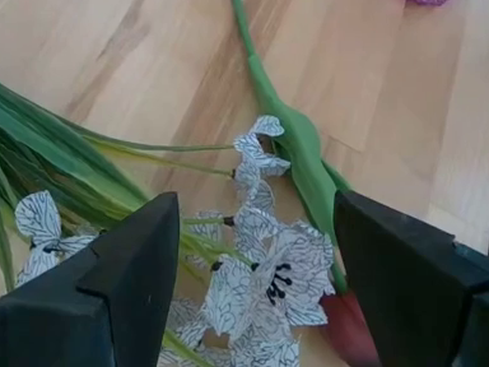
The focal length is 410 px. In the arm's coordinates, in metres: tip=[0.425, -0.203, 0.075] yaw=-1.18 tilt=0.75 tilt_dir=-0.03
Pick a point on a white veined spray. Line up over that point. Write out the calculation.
White veined spray: at (264, 272)
Going straight down, the gripper lands at: (179, 238)
Error right in the picture: about 0.026 m
Error up in the picture: about -0.013 m
Picture right, in the arm's axes = (cos(yaw), sin(yaw)) = (cos(-1.18), sin(-1.18)) = (0.381, -0.925)
Picture up, in the arm's axes = (-sin(yaw), cos(yaw)) = (0.925, 0.381)
Move = error right * picture right + error up * picture up = 0.026 * (0.381, -0.925) + (-0.013) * (0.925, 0.381) = (-0.002, -0.029) m
New position = tip + move = (0.425, -0.203) + (-0.002, -0.029) = (0.423, -0.232) m
Length of the move = sqrt((-0.002)^2 + (-0.029)^2) = 0.029 m
Lined up already (within 0.02 m)? 0.029 >= 0.02, so no
